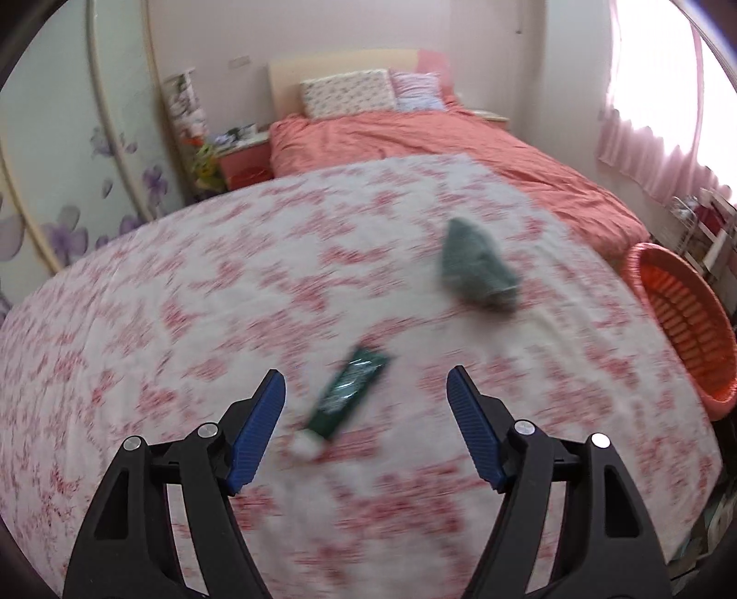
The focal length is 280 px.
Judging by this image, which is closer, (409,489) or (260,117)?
(409,489)

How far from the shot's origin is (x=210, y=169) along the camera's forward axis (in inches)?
70.11

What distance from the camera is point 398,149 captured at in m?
1.190

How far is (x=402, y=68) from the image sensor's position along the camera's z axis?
1708 millimetres

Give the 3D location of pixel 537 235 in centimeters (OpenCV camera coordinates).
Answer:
(17.9, -6.8, 25.5)

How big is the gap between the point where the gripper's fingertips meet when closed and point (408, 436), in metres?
0.045

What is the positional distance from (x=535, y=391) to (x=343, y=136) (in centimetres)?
158.8

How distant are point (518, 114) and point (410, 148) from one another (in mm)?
2245

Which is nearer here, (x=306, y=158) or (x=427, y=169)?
(x=427, y=169)

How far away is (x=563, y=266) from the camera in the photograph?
0.222 meters

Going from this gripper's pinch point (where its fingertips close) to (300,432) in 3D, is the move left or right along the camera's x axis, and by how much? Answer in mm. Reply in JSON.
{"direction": "left", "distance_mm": 34}

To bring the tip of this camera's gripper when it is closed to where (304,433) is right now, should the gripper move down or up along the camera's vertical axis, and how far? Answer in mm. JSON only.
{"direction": "down", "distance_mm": 32}

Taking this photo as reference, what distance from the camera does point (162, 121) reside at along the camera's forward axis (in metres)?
1.418

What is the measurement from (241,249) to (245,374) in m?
0.145

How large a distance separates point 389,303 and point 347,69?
2265mm

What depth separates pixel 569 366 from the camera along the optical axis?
0.156 meters

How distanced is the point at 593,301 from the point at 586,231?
720 mm

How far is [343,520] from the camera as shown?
0.109m

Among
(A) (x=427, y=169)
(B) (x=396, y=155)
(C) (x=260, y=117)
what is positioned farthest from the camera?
(C) (x=260, y=117)

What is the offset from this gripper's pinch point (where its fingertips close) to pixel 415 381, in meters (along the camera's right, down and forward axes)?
(0.028, 0.013, 0.031)

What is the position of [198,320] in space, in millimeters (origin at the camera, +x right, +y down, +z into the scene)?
(-138, 17, 203)

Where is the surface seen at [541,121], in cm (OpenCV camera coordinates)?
(185.2, -190.6, 216.3)

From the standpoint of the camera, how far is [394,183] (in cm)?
34.0

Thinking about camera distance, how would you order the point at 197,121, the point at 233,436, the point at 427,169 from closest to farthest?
the point at 233,436, the point at 427,169, the point at 197,121

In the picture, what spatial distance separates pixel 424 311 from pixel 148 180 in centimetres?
196.0

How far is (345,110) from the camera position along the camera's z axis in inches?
66.29

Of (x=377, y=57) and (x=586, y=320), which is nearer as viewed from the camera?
(x=586, y=320)
